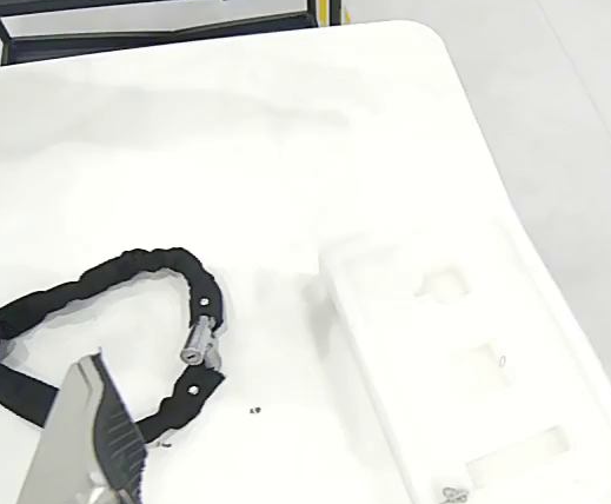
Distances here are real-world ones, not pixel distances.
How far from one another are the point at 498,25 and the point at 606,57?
1.070 ft

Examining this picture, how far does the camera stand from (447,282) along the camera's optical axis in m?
0.535

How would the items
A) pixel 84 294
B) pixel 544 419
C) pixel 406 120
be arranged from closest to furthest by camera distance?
pixel 544 419
pixel 84 294
pixel 406 120

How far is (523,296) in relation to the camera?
514 millimetres

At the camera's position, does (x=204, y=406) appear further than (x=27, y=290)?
No

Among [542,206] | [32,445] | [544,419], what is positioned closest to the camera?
[544,419]

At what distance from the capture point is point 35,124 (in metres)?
0.689

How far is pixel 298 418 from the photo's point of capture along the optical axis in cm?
50.3

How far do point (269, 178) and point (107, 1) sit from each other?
69.1 centimetres

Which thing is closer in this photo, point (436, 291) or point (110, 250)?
point (436, 291)

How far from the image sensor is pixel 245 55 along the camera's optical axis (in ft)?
2.408

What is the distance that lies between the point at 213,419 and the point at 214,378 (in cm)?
3.6

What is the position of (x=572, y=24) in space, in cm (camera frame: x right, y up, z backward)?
(78.1, 69.0, -160.6)

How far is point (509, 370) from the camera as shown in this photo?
48.1 cm

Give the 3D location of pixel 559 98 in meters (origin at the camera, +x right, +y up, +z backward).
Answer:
(0.677, 0.429, -1.461)

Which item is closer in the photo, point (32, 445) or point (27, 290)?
point (32, 445)

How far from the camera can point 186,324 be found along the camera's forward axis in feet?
1.830

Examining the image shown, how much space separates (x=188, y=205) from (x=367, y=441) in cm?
30.7

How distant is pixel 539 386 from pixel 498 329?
2.60 inches

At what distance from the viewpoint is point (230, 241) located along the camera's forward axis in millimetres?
602

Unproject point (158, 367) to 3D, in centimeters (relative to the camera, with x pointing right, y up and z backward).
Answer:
(-13.3, -10.3, -53.7)

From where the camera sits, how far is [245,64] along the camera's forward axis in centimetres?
72.6

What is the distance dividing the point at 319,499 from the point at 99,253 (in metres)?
0.323
